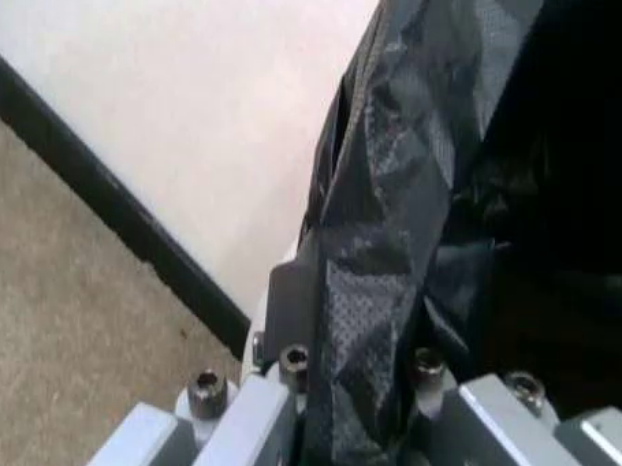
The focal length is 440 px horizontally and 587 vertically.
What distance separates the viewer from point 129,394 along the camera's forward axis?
1.525ft

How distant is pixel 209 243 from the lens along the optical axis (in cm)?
53.0

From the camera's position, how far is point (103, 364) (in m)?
0.461

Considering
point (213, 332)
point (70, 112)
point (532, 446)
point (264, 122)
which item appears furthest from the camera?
point (213, 332)

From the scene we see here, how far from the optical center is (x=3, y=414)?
38.0cm

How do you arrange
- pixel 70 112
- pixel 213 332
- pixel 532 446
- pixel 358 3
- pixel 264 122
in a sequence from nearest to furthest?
pixel 532 446
pixel 358 3
pixel 264 122
pixel 70 112
pixel 213 332

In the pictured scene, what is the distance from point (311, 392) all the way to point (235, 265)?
453mm

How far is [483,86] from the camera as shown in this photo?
87mm

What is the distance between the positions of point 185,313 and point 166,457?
50.5 centimetres

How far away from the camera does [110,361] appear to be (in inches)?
18.43

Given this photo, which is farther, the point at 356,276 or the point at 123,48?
the point at 123,48

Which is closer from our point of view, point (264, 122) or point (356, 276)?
point (356, 276)

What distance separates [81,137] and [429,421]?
53.2 cm

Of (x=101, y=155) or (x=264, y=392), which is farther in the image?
(x=101, y=155)

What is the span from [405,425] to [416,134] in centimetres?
4.5

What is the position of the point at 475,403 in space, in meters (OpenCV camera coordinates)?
(0.030, 0.023, 0.080)

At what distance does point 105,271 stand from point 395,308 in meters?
0.502

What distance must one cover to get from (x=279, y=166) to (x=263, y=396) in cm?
39.2

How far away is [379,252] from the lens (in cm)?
8.6

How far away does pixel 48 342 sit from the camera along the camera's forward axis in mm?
435

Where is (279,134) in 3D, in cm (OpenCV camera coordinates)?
(-3.1, -7.5, 45.7)

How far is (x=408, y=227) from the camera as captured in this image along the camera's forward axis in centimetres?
8.6

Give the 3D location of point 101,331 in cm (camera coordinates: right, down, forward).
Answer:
(-22.9, 8.1, 47.7)
